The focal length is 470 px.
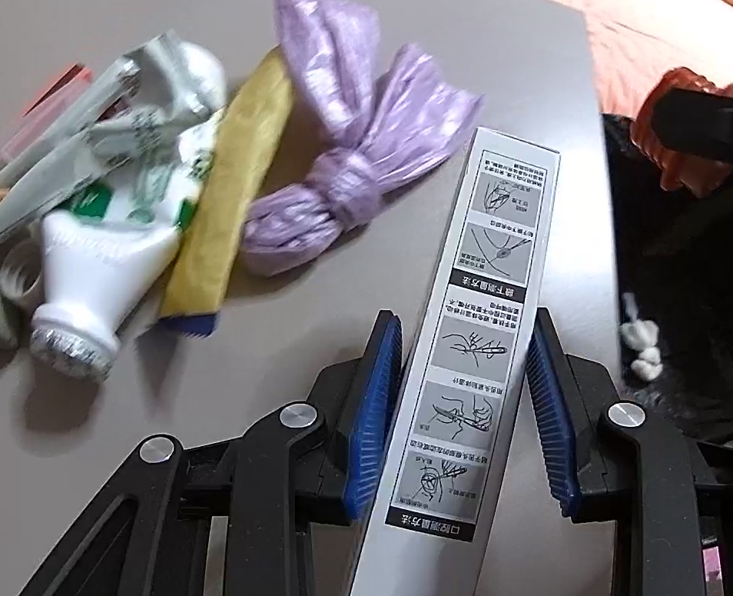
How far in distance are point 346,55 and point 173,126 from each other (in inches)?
3.36

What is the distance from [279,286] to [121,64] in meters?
0.11

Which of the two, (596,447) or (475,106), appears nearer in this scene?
(596,447)

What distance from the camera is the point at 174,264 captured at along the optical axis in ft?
0.58

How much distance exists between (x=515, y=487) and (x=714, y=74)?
1103 millimetres

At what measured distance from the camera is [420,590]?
8.9 cm

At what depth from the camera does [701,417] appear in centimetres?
45.7

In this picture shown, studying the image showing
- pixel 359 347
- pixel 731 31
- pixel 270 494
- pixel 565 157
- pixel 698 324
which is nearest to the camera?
pixel 270 494

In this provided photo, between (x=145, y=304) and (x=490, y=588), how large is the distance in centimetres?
16.4

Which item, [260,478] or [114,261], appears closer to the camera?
[260,478]

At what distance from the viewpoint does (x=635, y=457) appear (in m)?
0.07

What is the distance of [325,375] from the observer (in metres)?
0.10

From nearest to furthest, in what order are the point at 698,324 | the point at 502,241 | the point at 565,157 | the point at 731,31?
the point at 502,241 < the point at 565,157 < the point at 698,324 < the point at 731,31

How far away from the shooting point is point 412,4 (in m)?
0.27

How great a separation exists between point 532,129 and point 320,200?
0.429 ft

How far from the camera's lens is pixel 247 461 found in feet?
0.24

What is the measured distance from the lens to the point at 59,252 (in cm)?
13.8

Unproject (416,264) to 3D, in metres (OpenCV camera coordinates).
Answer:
(0.021, -0.014, 0.193)

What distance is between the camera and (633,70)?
73.4cm

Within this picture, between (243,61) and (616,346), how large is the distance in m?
0.24

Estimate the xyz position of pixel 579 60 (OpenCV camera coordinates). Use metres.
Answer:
(0.141, -0.160, 0.267)

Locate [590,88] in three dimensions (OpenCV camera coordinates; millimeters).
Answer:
(140, -132, 255)

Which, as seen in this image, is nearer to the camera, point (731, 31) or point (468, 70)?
point (468, 70)
